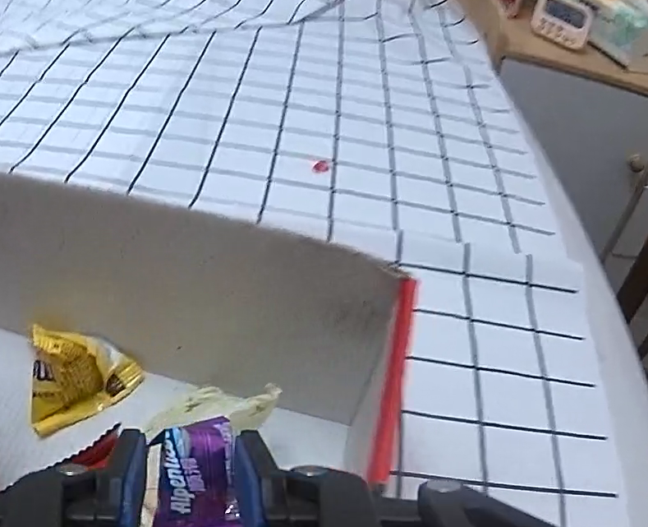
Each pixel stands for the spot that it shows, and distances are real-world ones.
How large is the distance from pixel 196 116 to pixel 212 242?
29.4cm

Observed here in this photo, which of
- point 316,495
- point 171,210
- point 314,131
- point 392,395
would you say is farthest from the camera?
point 314,131

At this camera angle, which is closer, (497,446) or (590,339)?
(497,446)

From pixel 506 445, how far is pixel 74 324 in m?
0.24

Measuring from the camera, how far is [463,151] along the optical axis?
540mm

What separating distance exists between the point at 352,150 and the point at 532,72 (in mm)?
352

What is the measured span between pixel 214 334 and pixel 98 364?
5.9cm

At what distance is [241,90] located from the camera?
0.56 m

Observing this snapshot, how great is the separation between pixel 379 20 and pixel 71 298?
1.843 ft

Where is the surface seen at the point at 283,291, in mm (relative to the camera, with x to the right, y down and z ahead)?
(-17, 12, 261)

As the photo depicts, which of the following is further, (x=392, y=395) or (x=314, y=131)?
(x=314, y=131)

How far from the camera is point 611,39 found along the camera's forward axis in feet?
2.45

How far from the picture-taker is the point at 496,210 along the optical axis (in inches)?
18.91

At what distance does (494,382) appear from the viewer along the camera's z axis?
13.83 inches

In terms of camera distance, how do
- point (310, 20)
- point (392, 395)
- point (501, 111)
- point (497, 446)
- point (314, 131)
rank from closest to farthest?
point (392, 395) < point (497, 446) < point (314, 131) < point (501, 111) < point (310, 20)

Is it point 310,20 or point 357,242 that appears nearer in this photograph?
point 357,242

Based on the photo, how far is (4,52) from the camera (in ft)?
1.82

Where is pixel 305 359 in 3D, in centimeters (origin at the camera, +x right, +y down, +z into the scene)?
(-0.8, 4.5, 28.5)

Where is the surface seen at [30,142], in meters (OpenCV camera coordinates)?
(-0.236, -0.103, 0.453)

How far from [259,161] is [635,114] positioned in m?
0.58

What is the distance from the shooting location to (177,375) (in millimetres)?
309

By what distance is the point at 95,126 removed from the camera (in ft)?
1.58

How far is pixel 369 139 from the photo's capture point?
526mm
